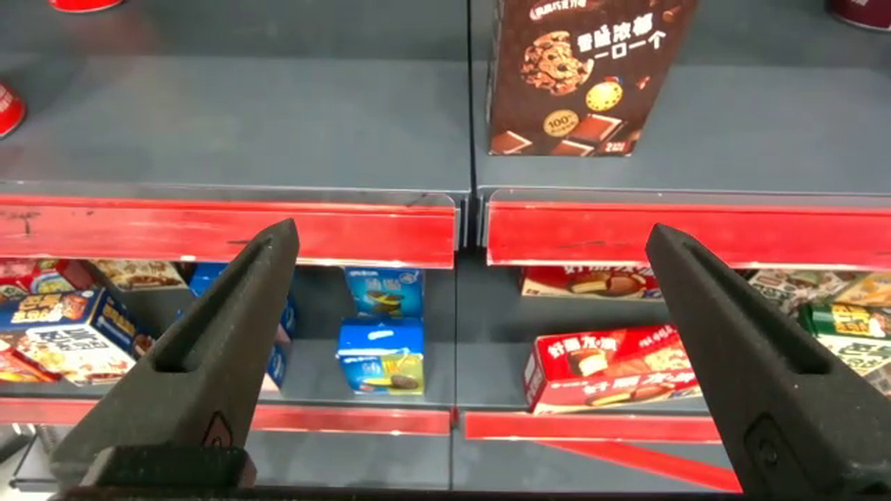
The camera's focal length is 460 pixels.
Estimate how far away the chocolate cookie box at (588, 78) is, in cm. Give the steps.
True span ≈ 9.4 cm
Endpoints: (489, 78), (664, 78)
Span in the image = 664 - 489 = 175 px
Distance = focal length * true span / span in the image = 460 * 9.4 / 175 = 24.7 cm
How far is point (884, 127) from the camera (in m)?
0.298
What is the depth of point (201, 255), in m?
0.289
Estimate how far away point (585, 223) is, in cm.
26.9
